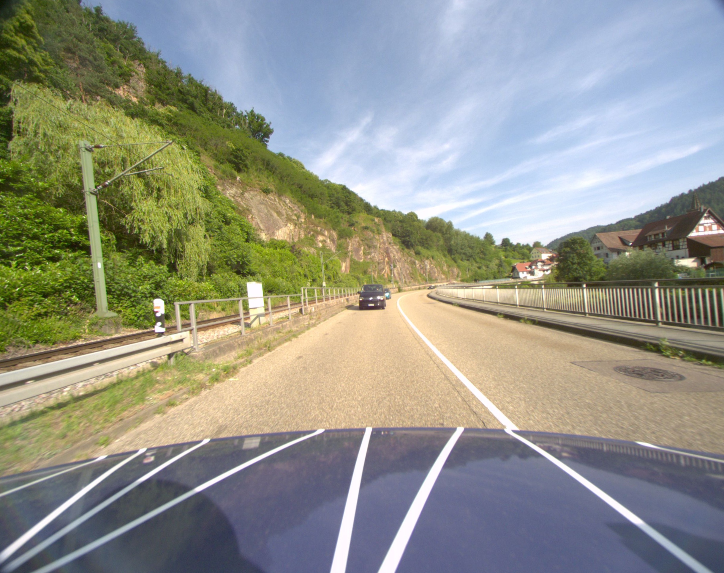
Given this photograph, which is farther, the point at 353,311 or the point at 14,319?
the point at 353,311

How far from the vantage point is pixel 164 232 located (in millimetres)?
15229

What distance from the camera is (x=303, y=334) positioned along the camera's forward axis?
997 cm

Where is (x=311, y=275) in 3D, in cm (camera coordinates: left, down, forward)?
(866, -177, 4686)

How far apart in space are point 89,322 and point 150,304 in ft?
8.52

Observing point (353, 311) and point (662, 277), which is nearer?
point (353, 311)

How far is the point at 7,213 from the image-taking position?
10863 mm

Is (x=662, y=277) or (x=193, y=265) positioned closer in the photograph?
(x=193, y=265)

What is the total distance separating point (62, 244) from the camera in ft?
39.3

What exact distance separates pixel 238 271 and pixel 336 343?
26.6 m

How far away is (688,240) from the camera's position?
59111 mm

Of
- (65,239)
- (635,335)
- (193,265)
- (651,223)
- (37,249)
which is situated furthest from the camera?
(651,223)

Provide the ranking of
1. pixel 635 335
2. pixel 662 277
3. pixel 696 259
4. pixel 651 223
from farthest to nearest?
pixel 651 223, pixel 696 259, pixel 662 277, pixel 635 335

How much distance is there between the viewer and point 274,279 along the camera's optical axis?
1382 inches

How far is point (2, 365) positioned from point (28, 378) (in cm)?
399

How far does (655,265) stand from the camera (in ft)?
118

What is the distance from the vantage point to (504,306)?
601 inches

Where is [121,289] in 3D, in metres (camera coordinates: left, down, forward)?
(9.87, 0.12, 11.39)

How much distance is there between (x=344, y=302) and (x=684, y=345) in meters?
21.0

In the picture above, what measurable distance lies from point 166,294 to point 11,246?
5004 millimetres

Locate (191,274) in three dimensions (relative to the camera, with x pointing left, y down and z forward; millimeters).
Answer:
(11774, -826, 19029)

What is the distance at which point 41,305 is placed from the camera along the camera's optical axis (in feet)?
30.3

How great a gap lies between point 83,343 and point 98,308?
159 cm
